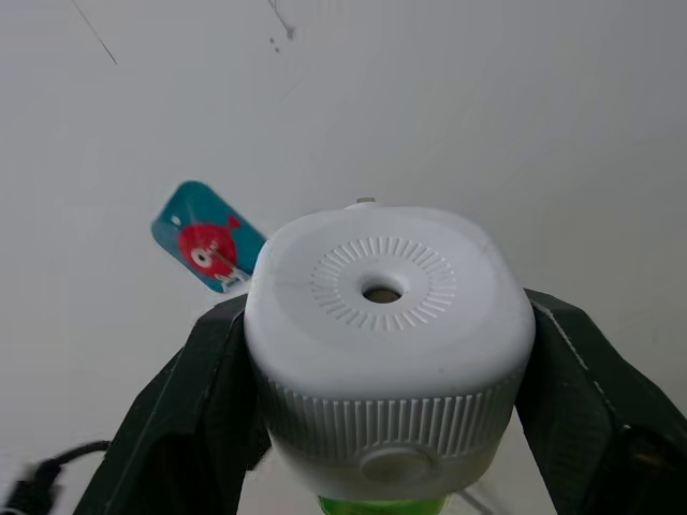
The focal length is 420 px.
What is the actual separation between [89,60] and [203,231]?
12.5 centimetres

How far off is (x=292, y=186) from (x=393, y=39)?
103 mm

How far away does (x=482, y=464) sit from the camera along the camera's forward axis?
0.269 feet

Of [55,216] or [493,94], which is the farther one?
[55,216]

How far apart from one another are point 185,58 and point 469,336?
23.5cm

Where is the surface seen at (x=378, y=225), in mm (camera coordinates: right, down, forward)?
(8, -8, 98)

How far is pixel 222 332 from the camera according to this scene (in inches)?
2.93

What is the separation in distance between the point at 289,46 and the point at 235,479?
206 millimetres

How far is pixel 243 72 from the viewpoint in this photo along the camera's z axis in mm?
230

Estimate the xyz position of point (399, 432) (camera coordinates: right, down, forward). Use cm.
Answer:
(1.0, 2.9, 7.0)

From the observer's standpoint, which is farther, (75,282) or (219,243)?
(75,282)

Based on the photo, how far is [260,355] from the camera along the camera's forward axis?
7.2 cm

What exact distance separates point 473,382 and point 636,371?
0.080ft

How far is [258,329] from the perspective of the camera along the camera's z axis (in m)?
0.074

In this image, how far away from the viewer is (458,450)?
0.074 metres

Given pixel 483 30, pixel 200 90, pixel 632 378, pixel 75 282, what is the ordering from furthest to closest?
pixel 75 282 > pixel 200 90 > pixel 483 30 > pixel 632 378

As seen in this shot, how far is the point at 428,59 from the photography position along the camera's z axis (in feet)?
0.647

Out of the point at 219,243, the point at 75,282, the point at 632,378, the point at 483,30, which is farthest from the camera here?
the point at 75,282

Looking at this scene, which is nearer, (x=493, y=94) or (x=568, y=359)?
(x=568, y=359)

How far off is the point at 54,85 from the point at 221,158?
122mm

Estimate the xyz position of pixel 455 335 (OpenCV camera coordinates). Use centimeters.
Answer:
(1.9, 1.3, 7.2)

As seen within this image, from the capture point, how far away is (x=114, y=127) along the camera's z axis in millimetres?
275

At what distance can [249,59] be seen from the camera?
0.739 feet
